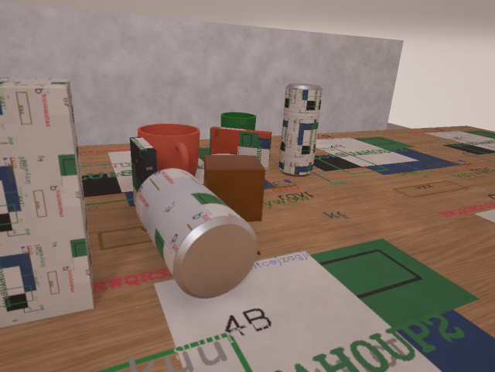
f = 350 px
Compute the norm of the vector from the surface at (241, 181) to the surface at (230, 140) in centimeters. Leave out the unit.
20.2

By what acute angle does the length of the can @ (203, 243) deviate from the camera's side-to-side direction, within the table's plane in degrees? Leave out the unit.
61

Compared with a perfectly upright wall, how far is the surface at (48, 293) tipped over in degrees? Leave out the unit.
0

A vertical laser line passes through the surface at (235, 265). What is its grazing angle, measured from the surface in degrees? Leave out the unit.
0

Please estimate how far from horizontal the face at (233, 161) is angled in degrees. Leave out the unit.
0

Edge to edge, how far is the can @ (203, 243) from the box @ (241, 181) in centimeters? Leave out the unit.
0.7

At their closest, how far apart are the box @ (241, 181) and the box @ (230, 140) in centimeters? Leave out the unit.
13.5

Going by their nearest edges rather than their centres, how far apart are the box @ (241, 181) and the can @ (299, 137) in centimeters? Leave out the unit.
12.0

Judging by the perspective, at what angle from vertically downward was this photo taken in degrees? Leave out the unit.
69

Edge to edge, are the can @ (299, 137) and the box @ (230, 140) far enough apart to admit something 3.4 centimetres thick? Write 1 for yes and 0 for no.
0

